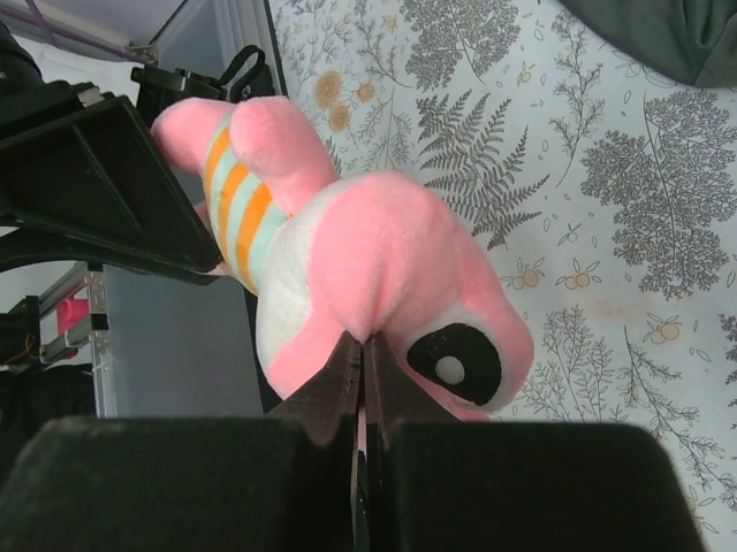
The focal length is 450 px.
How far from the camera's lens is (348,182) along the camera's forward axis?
151 millimetres

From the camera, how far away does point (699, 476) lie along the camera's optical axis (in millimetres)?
270

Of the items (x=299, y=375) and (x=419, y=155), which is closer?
(x=299, y=375)

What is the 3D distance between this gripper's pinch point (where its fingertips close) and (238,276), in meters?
0.08

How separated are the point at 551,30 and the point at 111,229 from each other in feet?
1.09

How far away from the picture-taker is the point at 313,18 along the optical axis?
49.9 centimetres

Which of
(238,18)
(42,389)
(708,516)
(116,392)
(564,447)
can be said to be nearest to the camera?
(564,447)

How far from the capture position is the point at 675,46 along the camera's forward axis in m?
0.28

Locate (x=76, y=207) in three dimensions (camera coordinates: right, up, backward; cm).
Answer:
(-12.3, 3.1, -18.8)

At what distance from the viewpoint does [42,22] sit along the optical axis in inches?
24.09

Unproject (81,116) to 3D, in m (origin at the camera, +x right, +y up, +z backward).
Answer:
(-0.116, 0.066, -0.180)

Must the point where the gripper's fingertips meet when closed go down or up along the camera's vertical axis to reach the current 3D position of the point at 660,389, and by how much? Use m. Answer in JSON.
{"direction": "down", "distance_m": 0.050}

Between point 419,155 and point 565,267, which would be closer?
point 565,267

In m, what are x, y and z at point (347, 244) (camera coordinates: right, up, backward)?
(-0.007, 0.011, -0.141)

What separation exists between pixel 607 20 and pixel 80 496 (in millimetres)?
382

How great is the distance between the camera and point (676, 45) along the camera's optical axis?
0.27 meters

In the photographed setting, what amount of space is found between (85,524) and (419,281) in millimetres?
118

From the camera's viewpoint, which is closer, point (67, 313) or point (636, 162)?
point (636, 162)

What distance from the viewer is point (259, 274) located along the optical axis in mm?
178

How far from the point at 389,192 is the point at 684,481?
0.27 m

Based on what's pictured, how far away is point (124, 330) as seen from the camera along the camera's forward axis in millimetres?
740

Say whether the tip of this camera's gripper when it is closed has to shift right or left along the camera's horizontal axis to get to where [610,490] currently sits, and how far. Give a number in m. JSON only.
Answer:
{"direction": "right", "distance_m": 0.018}

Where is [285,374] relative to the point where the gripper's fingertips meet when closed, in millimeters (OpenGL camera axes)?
(-28, -14, -12)

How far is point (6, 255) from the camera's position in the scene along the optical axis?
0.755 feet

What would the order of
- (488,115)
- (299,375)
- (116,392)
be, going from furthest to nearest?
(116,392) > (488,115) > (299,375)

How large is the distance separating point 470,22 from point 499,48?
41mm

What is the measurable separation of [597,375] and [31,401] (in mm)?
1030
